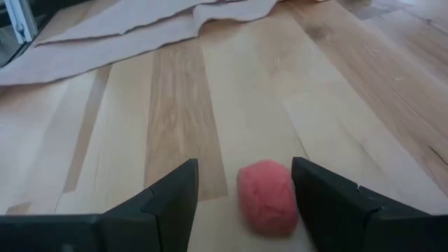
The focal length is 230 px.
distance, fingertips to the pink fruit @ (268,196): 2.0 centimeters
